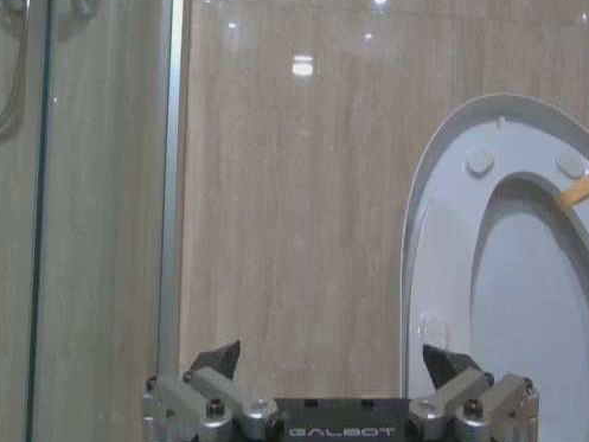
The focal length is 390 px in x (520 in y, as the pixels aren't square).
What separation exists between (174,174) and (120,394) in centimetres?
32.3

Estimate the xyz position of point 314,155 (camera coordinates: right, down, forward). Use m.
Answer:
(0.041, -0.104, 0.821)

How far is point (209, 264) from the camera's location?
0.798 metres

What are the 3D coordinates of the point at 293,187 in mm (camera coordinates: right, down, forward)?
(-4, -53, 814)

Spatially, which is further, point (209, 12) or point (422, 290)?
point (209, 12)

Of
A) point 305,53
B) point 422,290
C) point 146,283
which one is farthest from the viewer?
point 305,53

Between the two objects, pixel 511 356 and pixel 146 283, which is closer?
pixel 511 356

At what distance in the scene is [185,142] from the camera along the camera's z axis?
0.832 meters

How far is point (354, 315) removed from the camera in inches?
30.72

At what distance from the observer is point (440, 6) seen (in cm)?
83.5

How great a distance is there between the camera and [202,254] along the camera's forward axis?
31.54 inches

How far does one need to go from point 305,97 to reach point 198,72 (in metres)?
0.232

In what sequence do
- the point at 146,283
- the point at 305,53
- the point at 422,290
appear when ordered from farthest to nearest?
the point at 305,53, the point at 146,283, the point at 422,290

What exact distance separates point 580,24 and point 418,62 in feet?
1.231

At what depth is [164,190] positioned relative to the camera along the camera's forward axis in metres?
0.777

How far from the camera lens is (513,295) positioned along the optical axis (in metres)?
0.539

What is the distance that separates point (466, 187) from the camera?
0.536 m

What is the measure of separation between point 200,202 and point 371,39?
1.483ft

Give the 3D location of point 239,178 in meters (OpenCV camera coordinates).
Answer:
(-0.117, -0.068, 0.819)

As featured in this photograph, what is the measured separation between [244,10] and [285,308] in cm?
48.8

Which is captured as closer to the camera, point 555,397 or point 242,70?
point 555,397

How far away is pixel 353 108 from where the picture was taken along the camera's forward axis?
83.0 centimetres

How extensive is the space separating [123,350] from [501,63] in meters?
0.882
